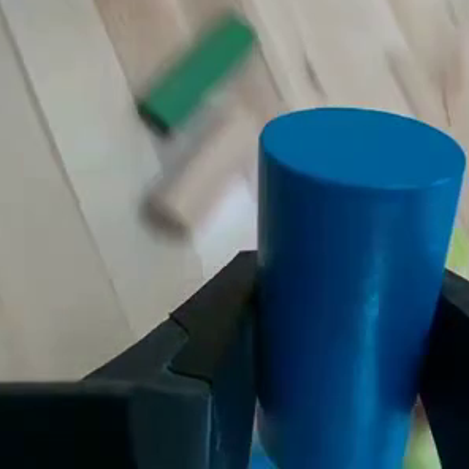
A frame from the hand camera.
How long is the green bar block at column 194, row 75, as best you can tell?
[a] 4.9 cm [b] 7.6 cm [c] 11.7 cm
[b]
Tell me how wide the green bar block at column 194, row 75 is. I need it in centimetres.
2.4 cm.
Find which of the green bar block at column 194, row 75 and the blue cylinder at column 360, row 167 lies farther from the camera.
[a] the blue cylinder [b] the green bar block
[b]
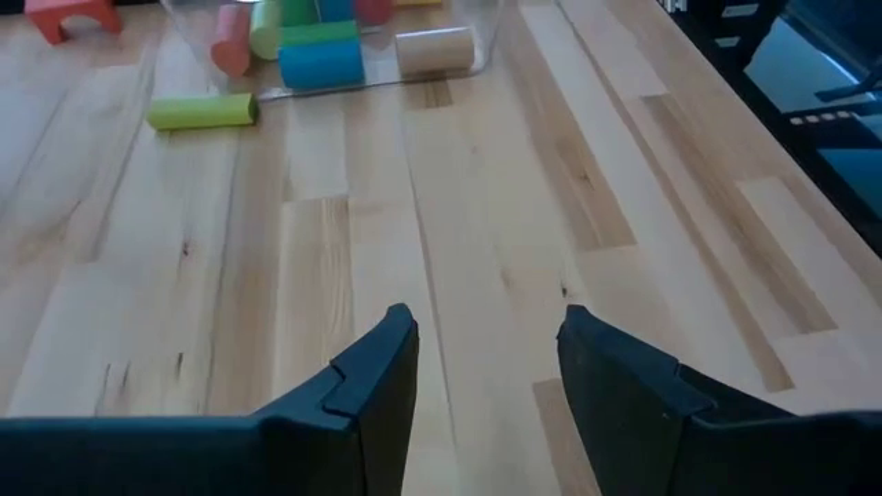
How long is the blue block at column 320, row 66, as best you can tell?
[a] 6.3 cm [b] 2.1 cm [c] 1.2 cm [d] 3.7 cm
[a]
